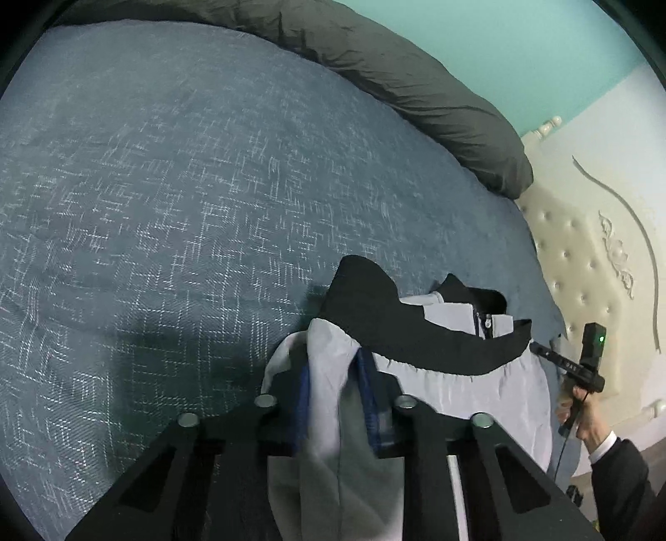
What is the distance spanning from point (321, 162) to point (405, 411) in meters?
0.232

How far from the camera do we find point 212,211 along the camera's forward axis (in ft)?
0.469

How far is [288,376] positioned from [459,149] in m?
0.774

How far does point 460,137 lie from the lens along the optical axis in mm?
578

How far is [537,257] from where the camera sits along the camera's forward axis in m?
0.789

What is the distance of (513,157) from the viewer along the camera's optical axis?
2.090ft

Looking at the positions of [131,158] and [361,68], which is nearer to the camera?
[131,158]

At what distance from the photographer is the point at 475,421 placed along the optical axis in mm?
62

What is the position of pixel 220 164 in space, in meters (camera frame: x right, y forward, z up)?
(-0.082, 0.161, 0.088)

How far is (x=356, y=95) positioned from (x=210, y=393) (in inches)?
21.23

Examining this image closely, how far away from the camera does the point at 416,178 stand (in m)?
0.358

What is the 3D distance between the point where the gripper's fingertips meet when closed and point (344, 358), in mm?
14

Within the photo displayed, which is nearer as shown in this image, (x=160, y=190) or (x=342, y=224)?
(x=160, y=190)

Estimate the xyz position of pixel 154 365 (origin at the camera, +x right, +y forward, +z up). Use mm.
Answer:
(-81, 92, -37)

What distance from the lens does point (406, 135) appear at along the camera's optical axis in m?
0.456

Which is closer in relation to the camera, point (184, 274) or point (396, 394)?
point (396, 394)

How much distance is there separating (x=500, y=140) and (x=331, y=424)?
2.954 ft

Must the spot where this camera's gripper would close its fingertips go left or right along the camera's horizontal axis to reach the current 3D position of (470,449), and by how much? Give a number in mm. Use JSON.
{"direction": "right", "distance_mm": 40}

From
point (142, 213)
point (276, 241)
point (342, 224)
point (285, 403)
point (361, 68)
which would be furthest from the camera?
point (361, 68)

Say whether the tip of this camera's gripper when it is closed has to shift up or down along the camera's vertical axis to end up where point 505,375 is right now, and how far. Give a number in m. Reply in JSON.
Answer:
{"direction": "down", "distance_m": 0.079}

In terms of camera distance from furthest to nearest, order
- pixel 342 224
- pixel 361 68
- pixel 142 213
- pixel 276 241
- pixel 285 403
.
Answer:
1. pixel 361 68
2. pixel 342 224
3. pixel 276 241
4. pixel 142 213
5. pixel 285 403

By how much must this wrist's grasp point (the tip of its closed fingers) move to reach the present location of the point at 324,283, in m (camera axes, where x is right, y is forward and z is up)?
(-0.006, 0.040, 0.036)

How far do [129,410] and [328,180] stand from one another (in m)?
0.231

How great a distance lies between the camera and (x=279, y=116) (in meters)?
0.237

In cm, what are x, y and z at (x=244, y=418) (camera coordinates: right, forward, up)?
(-2.6, 6.6, -4.0)

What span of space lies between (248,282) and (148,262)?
0.058m

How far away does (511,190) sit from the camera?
75.1cm
